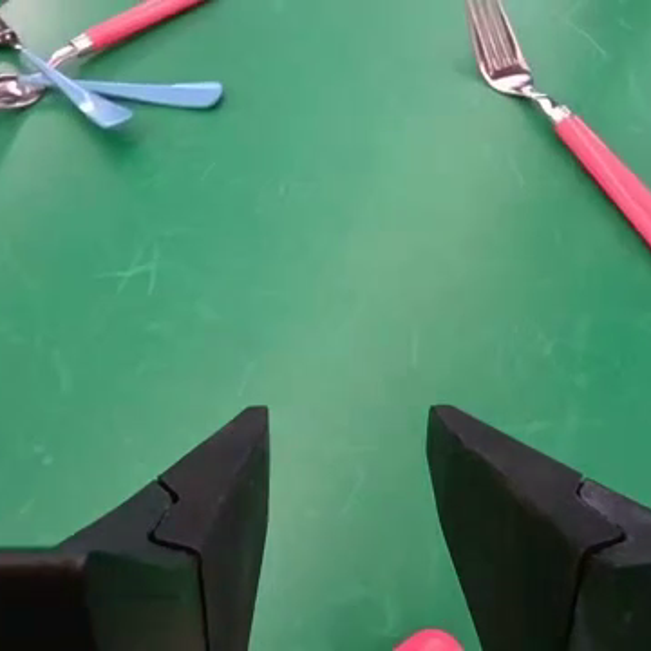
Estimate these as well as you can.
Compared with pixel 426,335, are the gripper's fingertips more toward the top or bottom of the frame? bottom
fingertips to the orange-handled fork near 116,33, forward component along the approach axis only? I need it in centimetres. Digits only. 28.2
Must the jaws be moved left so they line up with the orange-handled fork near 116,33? yes
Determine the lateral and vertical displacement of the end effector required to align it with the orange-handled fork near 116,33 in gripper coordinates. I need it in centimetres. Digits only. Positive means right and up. [-11.7, 10.3]
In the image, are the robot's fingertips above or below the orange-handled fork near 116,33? below
